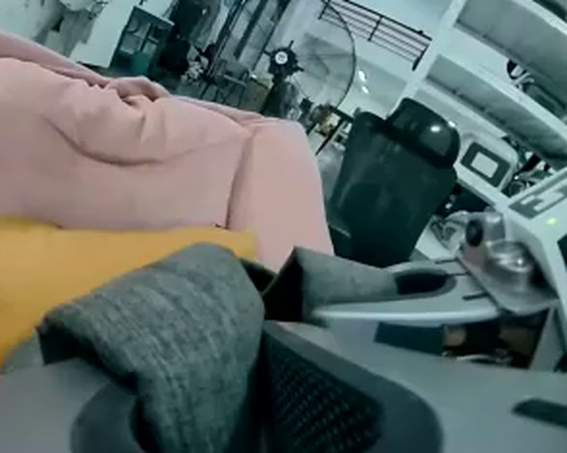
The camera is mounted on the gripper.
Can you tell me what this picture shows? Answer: A tilted view of a cluttered indoor workspace, with a gripper and grey fabric in front, pink and yellow soft furnishings to the left, and a black chair, a fan and white shelves behind.
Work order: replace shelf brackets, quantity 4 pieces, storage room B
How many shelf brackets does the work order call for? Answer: The work order calls for 4 pieces.
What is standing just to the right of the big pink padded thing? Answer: A black, high-backed chair-like object
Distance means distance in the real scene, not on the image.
Tell me how far it is between pixel (475,99) and pixel (517,189). Reply in plain English. Answer: Around 0.57 meters.
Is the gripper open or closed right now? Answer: It looks mostly closed, with grey fabric caught between its jaws.
